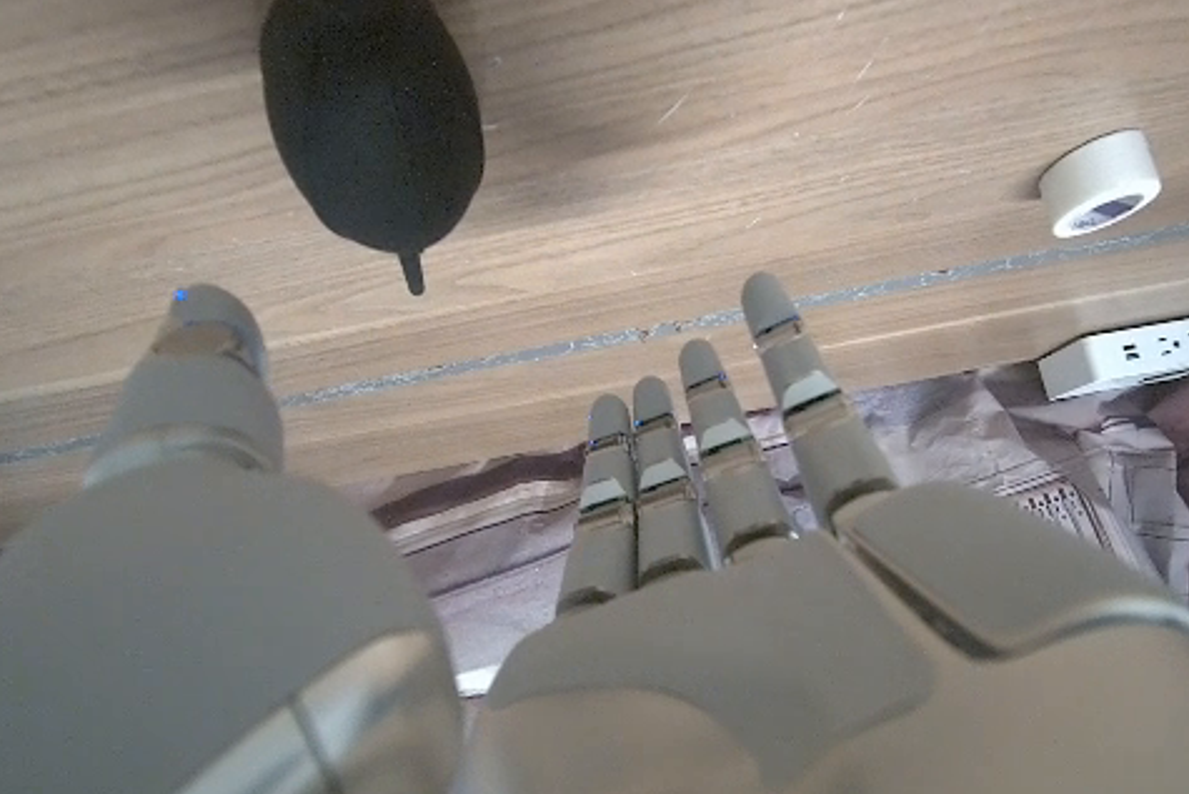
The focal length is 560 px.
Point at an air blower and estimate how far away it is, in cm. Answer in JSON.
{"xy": [371, 123], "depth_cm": 12.9}
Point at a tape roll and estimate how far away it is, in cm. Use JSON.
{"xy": [1100, 184], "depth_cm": 25.2}
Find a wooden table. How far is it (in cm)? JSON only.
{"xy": [844, 136], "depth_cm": 22.4}
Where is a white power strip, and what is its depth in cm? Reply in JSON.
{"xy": [1130, 354], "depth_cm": 55.0}
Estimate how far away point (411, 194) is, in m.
0.147
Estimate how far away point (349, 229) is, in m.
0.156
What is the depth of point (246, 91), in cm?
16.4
